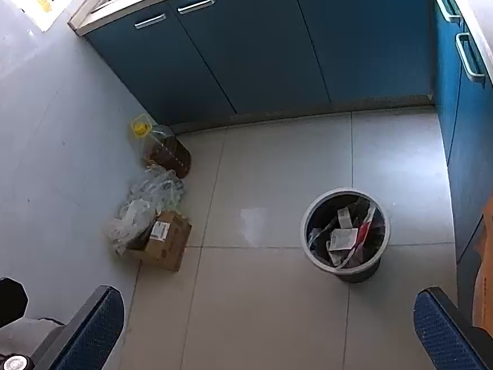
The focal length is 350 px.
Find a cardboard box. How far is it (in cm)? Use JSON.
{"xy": [164, 245], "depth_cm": 123.3}
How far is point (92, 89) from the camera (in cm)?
118.2
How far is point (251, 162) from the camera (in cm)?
144.8
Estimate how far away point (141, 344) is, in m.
1.210
